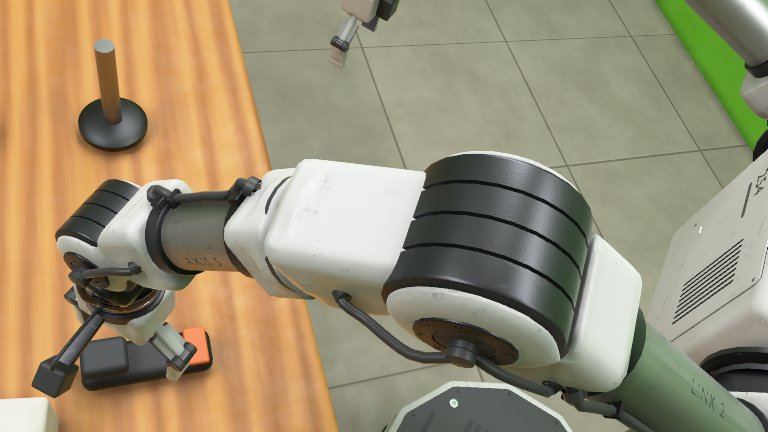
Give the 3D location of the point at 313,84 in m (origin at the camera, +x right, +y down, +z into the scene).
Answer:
(-0.240, -0.448, 2.428)

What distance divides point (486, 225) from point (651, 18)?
309.7 centimetres

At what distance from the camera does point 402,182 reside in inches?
14.87

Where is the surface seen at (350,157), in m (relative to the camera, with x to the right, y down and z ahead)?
(-0.108, -0.189, 2.300)

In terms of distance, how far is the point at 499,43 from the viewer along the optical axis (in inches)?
108.97

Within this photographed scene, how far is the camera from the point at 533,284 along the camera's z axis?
327 millimetres

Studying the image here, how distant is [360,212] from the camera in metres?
0.375

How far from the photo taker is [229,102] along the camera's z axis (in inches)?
46.77

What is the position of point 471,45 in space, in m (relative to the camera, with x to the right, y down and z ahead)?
(0.335, -0.652, 2.723)

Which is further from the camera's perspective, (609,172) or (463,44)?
(463,44)

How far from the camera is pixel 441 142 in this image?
2.426m

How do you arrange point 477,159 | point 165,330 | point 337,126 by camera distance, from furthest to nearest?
1. point 337,126
2. point 165,330
3. point 477,159

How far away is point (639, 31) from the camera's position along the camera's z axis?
3022 millimetres

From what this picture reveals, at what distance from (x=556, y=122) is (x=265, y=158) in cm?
169.8

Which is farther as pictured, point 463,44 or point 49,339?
point 463,44

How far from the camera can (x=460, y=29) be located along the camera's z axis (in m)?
2.757

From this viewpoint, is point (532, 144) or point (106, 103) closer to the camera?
point (106, 103)

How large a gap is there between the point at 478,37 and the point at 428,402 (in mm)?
1598

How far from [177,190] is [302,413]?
0.542 meters

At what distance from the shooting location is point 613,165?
2563 mm

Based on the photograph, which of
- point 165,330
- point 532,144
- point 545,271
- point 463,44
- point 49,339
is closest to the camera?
point 545,271

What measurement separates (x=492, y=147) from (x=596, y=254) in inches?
83.65

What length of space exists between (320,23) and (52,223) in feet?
5.772
